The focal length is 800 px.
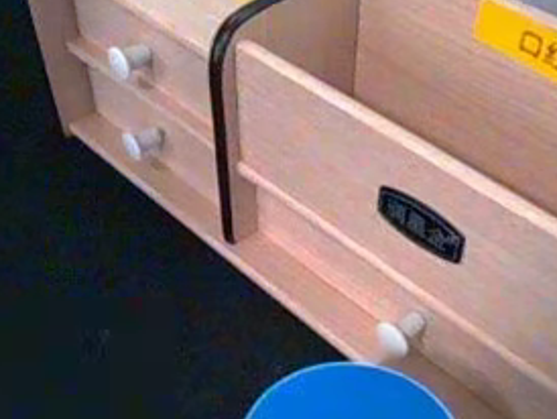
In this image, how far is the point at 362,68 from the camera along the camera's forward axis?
29.5cm

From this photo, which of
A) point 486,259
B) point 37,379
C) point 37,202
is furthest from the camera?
point 37,202

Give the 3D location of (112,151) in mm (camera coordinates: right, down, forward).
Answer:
(-70, -24, 346)

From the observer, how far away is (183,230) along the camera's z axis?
31.8 centimetres

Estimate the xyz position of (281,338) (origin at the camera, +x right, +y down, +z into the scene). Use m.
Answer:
(0.001, 0.045, 0.277)

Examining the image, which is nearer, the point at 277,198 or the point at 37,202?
the point at 277,198

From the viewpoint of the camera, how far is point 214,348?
0.274 meters

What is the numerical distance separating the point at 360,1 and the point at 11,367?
173mm

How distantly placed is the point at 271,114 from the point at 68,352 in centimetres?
10.8

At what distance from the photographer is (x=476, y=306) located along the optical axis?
21.7 cm

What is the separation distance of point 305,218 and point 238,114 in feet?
0.135

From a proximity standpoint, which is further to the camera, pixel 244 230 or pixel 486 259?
pixel 244 230

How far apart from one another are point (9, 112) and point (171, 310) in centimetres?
14.9

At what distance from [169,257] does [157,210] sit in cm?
2.8

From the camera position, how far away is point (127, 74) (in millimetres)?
295

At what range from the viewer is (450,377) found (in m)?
0.254

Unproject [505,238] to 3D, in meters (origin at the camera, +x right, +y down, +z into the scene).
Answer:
(0.056, 0.007, 0.197)

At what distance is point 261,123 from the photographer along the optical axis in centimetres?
25.8

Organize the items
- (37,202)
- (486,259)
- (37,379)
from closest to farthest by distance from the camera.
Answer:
(486,259) → (37,379) → (37,202)

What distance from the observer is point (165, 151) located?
12.90 inches

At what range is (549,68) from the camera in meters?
0.232

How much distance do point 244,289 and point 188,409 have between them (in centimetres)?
5.4

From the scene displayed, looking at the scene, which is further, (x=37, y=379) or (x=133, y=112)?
(x=133, y=112)
